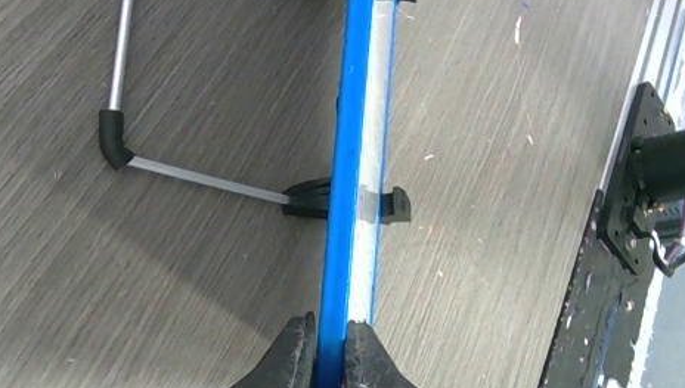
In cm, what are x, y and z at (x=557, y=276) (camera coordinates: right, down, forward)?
(16.9, 6.6, 50.0)

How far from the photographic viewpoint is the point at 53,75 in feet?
0.907

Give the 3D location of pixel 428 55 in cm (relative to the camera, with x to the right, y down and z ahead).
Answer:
(5.9, -9.3, 44.7)

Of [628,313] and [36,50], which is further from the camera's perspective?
[628,313]

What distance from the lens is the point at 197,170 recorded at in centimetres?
31.3

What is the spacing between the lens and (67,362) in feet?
0.835

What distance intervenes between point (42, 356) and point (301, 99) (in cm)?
19.2

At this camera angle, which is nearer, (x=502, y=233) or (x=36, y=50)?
(x=36, y=50)

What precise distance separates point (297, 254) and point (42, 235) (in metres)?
0.130

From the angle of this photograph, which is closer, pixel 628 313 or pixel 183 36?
pixel 183 36

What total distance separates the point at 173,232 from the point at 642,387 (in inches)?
18.08

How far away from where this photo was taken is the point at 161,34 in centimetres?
31.5

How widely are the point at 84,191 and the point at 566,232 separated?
1.259 ft

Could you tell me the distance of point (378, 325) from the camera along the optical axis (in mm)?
368

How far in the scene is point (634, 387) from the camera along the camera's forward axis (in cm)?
54.4

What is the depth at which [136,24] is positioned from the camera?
308mm

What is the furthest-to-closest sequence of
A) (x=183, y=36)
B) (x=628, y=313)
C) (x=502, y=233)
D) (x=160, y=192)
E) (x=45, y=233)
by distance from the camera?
(x=628, y=313) → (x=502, y=233) → (x=183, y=36) → (x=160, y=192) → (x=45, y=233)

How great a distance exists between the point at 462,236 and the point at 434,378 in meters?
0.099

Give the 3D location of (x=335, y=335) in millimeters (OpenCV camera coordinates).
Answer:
(-1, 29, 126)

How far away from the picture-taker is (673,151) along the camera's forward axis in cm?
57.1

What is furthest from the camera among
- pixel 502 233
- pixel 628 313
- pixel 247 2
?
pixel 628 313

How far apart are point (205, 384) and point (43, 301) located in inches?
3.26

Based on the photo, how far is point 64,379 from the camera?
25.3cm
